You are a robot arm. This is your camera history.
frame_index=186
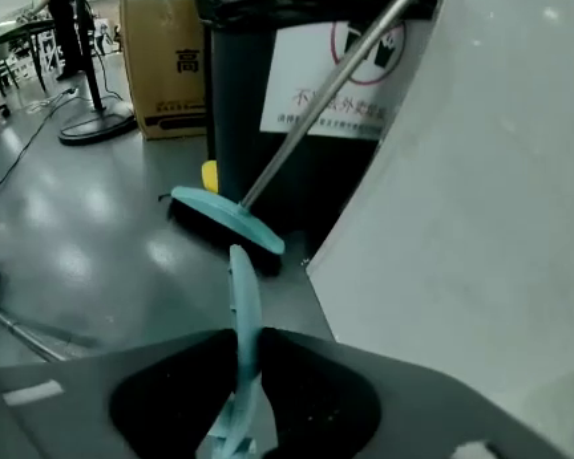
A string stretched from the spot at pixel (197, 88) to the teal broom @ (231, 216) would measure 0.513 m.
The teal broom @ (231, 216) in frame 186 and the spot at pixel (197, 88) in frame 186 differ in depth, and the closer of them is the teal broom @ (231, 216) in frame 186.
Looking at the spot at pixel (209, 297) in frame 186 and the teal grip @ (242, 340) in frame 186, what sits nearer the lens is the teal grip @ (242, 340) in frame 186.
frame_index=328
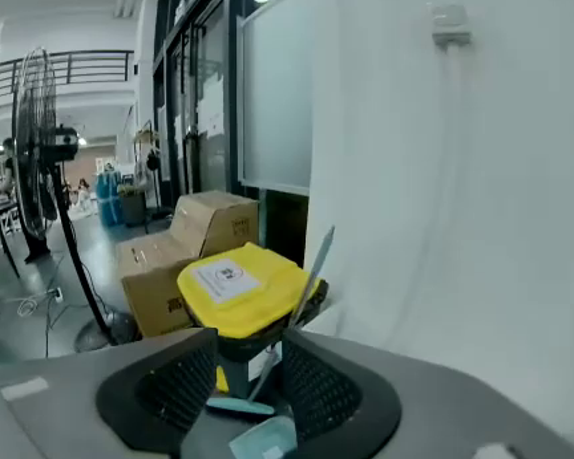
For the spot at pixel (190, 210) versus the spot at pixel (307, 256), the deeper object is the spot at pixel (190, 210).
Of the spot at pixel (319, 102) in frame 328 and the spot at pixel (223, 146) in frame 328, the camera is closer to the spot at pixel (319, 102) in frame 328.
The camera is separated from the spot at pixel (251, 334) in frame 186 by 0.096 m.
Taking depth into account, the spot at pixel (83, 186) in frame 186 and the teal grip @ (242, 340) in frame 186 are 0.661 m apart.
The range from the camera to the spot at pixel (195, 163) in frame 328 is 1.820 m.
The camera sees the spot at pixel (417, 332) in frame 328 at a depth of 0.462 m.
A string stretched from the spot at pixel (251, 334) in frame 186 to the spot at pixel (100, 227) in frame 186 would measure 0.489 m.
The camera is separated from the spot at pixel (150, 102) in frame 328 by 2.463 m.
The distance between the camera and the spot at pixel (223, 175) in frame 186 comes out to 0.335 m.
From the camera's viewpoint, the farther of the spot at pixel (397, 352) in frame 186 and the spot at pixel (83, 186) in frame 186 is the spot at pixel (83, 186) in frame 186.
